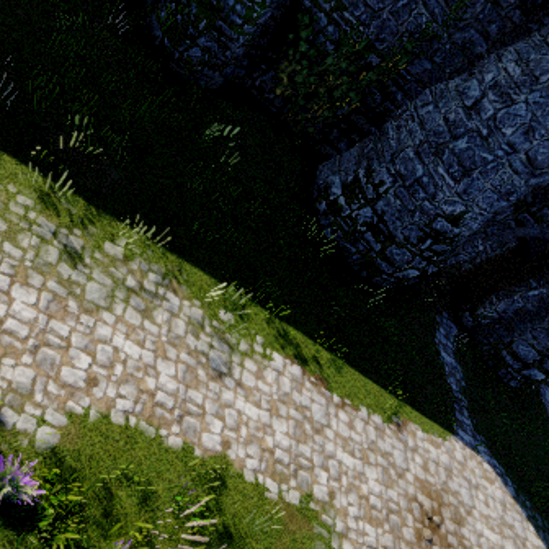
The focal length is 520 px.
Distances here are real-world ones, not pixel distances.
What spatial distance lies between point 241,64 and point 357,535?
1264 centimetres

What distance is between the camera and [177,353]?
31.0 ft

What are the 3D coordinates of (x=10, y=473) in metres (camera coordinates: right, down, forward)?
(-3.36, 2.55, 6.05)

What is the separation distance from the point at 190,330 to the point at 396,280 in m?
8.87

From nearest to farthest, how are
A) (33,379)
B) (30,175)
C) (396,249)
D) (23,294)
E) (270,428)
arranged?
(33,379)
(23,294)
(30,175)
(270,428)
(396,249)

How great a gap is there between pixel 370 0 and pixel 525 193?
21.5ft

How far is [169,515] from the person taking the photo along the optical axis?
25.2 feet

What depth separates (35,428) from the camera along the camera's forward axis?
22.2 feet

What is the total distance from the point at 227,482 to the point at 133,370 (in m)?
2.54

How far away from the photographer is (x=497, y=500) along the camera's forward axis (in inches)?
615

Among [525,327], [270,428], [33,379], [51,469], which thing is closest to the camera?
[51,469]

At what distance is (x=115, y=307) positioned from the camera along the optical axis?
8872 mm

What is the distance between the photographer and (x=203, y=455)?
872 cm

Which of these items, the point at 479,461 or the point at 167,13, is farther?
the point at 479,461

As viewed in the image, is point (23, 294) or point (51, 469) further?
point (23, 294)

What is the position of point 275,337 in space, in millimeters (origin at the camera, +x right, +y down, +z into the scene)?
(-65, 1424, 11648)

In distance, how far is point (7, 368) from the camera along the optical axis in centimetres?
687

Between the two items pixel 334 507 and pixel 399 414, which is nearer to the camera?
pixel 334 507

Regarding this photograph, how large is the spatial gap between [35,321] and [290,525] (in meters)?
5.78

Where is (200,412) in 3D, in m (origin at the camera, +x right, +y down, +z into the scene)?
(-1.36, 2.49, 9.12)

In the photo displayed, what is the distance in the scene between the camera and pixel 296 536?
938cm

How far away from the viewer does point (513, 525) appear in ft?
51.3

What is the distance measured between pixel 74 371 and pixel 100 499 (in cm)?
193
